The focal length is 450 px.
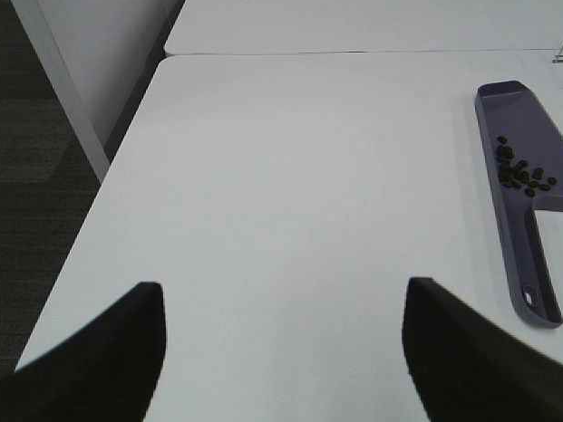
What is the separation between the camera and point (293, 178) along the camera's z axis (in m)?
0.500

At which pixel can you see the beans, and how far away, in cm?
(521,174), 48.0 cm

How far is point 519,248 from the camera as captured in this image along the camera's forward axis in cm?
42.3

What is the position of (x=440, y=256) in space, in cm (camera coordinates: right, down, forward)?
(14.9, 4.3, 42.4)

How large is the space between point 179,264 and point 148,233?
0.056m

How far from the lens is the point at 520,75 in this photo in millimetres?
594

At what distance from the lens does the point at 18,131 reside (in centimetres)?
179.6

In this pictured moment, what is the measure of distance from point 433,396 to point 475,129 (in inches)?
19.33

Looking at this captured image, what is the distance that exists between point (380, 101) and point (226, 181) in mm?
232

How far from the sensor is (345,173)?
50.1 cm

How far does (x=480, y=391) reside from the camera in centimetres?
8.2

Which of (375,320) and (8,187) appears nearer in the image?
(375,320)

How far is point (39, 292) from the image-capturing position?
51.25 inches

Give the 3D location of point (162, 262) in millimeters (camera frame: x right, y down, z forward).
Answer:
(-116, 50, 440)

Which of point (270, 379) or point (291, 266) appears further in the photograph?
point (291, 266)

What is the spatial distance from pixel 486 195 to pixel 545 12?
0.417 meters

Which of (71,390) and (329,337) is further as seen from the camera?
(329,337)

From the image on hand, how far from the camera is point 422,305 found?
0.107m
